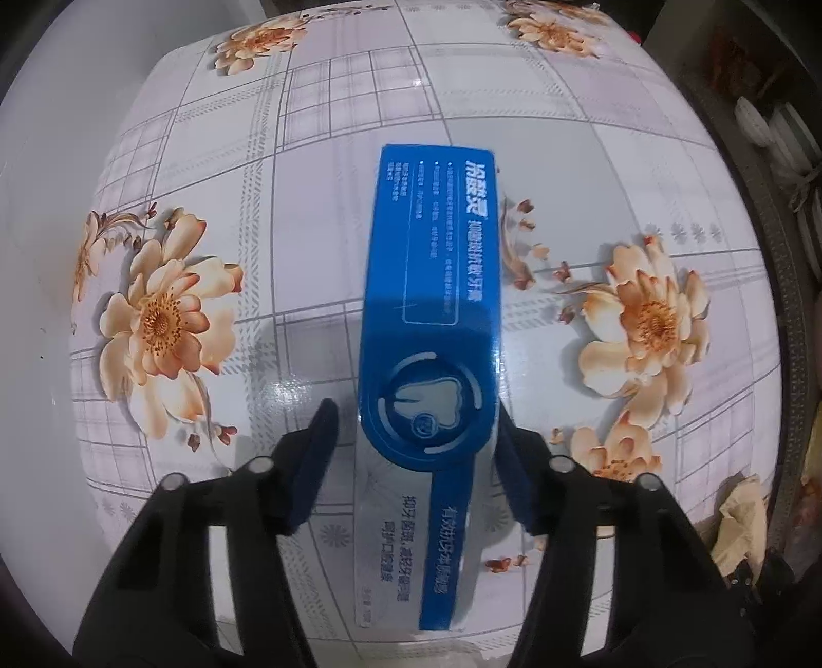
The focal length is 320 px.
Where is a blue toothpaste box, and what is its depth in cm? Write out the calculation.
Position in the image: (429, 344)
Edges: (358, 385), (497, 391)
Apparent span = sqrt((497 - 358)^2 + (391 - 385)^2) = 139 px
Real span ≈ 4.3 cm
Depth = focal length * real span / apparent span = 320 * 4.3 / 139 = 9.9 cm
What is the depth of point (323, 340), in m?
0.13
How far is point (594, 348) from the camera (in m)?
0.13
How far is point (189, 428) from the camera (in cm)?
12.5
